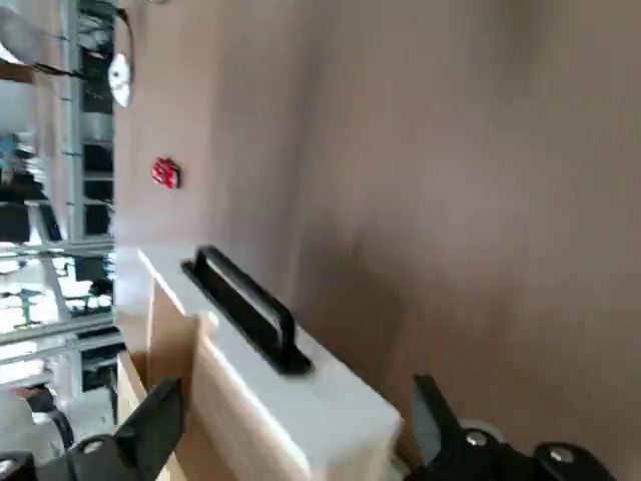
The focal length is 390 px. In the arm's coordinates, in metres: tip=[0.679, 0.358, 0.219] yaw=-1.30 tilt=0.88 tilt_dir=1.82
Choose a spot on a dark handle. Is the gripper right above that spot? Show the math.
Dark handle: pixel (245, 307)
Where the gripper would land: (530, 295)
Gap right in the image ≈ -0.161 m
Gap up in the image ≈ -0.015 m
Image right, in the arm's axes = (cos(yaw), sin(yaw)) = (cos(-1.30), sin(-1.30)) = (0.267, -0.964)
Image up, in the arm's axes = (-sin(yaw), cos(yaw)) = (0.964, 0.267)
Move = gap right * image right + gap up * image up = -0.161 * (0.267, -0.964) + (-0.015) * (0.964, 0.267) = (-0.057, 0.151) m
Target = tip + move = (0.679, 0.358) + (-0.057, 0.151) = (0.622, 0.509) m
Distance to move = sqrt((-0.057)^2 + 0.151^2) = 0.161 m
Lined up (within 0.02 m)? 0.161 >= 0.02, so no
